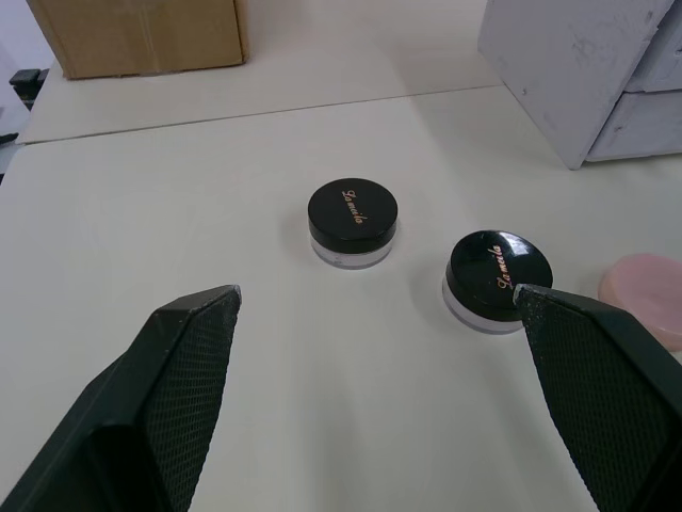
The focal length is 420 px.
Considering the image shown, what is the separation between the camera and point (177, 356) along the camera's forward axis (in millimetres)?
66

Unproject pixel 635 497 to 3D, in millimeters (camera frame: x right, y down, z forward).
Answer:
(45, 37, 62)

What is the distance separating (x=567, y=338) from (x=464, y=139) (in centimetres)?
27.1

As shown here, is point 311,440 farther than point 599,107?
No

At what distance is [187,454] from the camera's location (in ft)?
0.22

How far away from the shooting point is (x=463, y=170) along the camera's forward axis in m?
0.30

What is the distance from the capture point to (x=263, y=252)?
0.26 meters

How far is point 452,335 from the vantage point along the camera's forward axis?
0.21m

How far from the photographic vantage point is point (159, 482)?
6.1 cm

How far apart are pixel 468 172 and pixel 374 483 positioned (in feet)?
0.70

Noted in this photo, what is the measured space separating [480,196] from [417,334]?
4.58 inches

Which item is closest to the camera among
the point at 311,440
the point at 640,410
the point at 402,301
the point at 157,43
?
the point at 640,410

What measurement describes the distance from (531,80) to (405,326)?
0.778ft

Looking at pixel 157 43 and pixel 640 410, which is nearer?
pixel 640 410

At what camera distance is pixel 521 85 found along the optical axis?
13.51 inches

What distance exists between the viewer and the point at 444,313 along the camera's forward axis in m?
0.22

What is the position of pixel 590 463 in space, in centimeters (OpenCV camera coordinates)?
(4.4, 3.6, 7.1)

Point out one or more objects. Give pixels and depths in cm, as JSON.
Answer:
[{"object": "compacts", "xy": [352, 220], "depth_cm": 23.7}]
